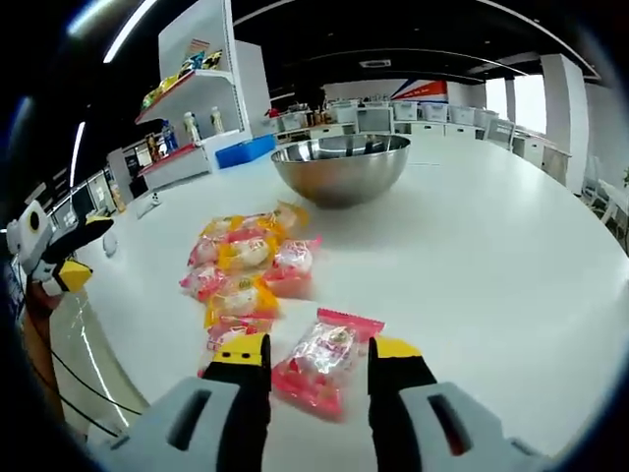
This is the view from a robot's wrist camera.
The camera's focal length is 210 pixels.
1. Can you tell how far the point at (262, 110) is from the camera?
2.764 m
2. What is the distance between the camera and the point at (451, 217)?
0.240 m
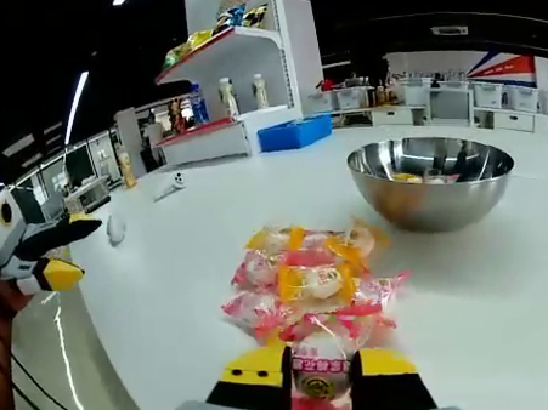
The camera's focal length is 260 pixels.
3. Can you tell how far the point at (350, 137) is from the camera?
0.926 m
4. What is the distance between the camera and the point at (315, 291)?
0.208 m
